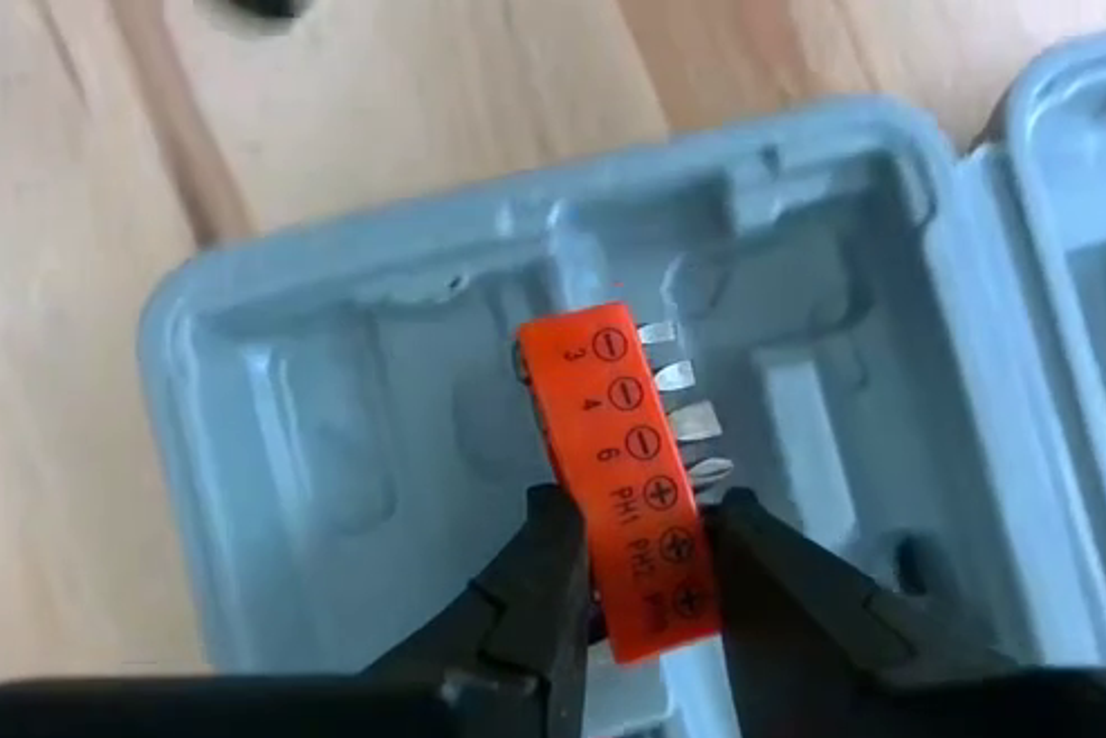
Need to know how long the orange-red bit holder @ [579, 348] is before moving on. In centimetres, please. Tell me briefly.

4.7cm or so.

In the real world, how wide is the orange-red bit holder @ [579, 348], in centimetres? Tell me briefly.

roughly 1.5cm

Give me the depth of the orange-red bit holder @ [579, 348]. In centimetres, please. Tell me briefly.

Approximately 10.1cm.

